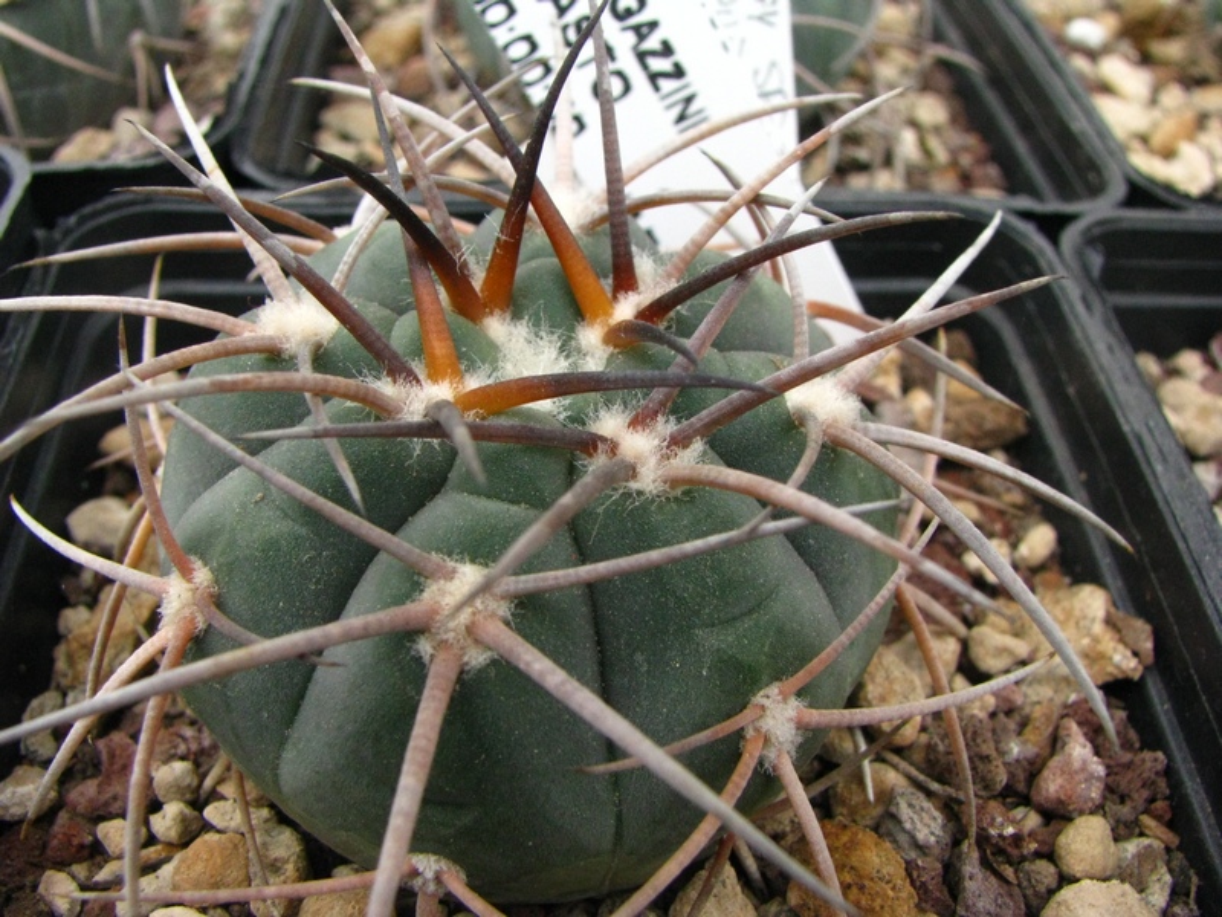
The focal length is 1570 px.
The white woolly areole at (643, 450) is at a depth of 4 inches.
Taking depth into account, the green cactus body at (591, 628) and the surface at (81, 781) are 3 inches apart.
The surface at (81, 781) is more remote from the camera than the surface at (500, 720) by 2 inches.
